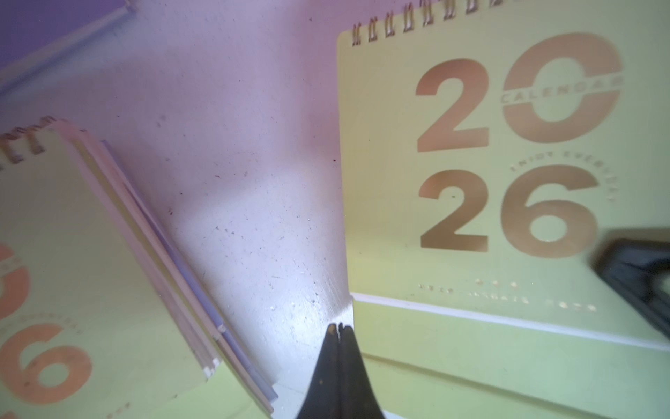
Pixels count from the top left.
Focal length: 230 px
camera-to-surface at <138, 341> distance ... 4.5 in.
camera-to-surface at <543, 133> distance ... 3.5 in.
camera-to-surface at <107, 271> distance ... 4.3 in.
